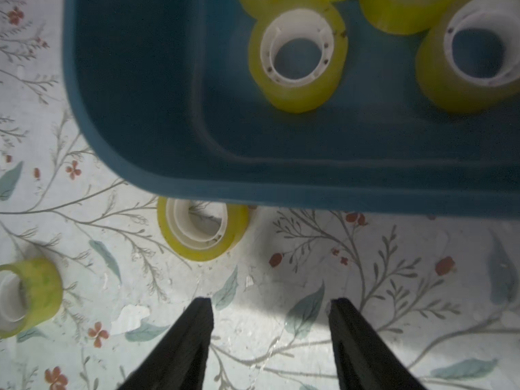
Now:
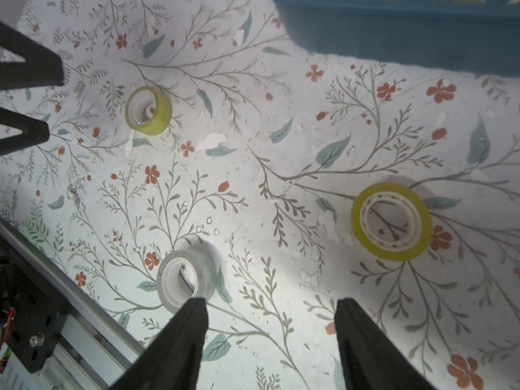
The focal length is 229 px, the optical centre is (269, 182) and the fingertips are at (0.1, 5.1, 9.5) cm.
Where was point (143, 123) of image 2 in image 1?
[17, 319]
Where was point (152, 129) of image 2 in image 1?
[37, 317]
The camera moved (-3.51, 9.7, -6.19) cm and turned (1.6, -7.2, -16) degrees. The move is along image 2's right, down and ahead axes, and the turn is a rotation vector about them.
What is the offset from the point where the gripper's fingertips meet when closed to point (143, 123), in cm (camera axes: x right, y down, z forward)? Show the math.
Match in image 1: (17, 319)
Lens distortion: small, but non-square pixels can throw off triangulation
Depth by eye: about 22.8 cm
Right of the camera: about -12.6 cm
Down from the camera: about -5.5 cm
From the fingertips = (right, down, depth) - fingertips = (-12.6, -5.5, 22.8) - (0.1, 5.1, 9.5) = (-12.7, -10.6, 13.3) cm
Is that point where the fingertips would close? no
